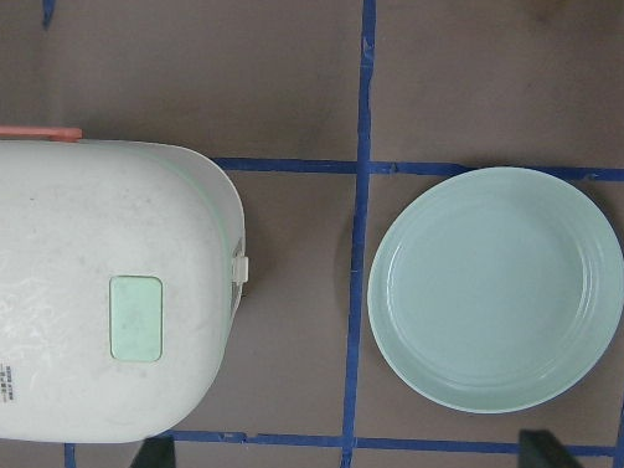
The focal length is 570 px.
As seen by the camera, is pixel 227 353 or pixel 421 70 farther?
pixel 227 353

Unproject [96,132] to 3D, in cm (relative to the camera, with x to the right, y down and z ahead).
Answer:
(-17.1, -8.1, 45.3)

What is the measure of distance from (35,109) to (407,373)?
0.36 meters

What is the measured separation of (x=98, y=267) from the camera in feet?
0.93

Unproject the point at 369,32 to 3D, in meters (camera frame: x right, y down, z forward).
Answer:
(0.043, -0.153, 0.437)

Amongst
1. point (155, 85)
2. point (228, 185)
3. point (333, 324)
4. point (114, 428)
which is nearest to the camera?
point (114, 428)

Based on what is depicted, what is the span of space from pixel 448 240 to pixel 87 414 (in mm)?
291

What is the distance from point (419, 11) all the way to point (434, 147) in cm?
10.2

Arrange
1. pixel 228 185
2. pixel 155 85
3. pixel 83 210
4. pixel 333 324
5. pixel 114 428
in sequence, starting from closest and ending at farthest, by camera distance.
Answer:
pixel 83 210 → pixel 114 428 → pixel 228 185 → pixel 155 85 → pixel 333 324

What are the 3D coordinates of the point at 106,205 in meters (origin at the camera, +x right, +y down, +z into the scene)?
(-0.101, -0.014, 0.279)

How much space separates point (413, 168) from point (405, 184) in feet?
0.05

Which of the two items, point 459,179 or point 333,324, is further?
point 333,324

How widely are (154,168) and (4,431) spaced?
166 millimetres

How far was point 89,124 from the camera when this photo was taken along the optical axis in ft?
1.48

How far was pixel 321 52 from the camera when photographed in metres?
0.44

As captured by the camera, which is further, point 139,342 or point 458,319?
point 458,319

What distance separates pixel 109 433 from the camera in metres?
0.31

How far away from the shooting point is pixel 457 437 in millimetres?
503

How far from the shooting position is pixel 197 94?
44.7 centimetres

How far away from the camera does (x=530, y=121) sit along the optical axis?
0.45 metres

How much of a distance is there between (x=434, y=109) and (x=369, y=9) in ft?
0.30

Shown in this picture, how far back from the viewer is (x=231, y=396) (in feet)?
1.63

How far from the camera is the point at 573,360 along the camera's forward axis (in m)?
0.47
